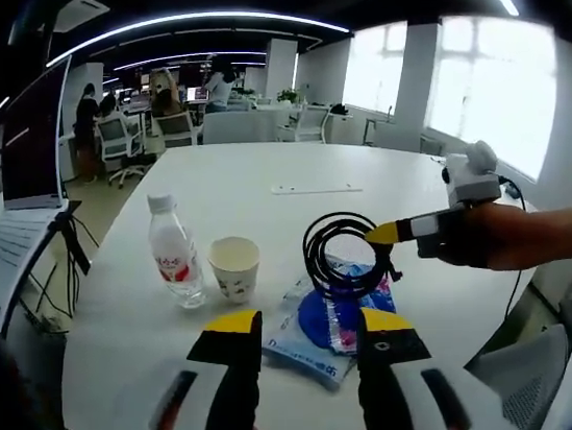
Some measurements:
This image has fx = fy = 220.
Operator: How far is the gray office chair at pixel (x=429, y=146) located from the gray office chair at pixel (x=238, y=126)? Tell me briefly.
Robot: Around 87.7 inches, point to point.
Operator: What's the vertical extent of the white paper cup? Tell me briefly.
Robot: It's 3.1 inches tall.
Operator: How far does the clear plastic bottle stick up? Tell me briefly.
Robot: I'd say 6.5 inches.
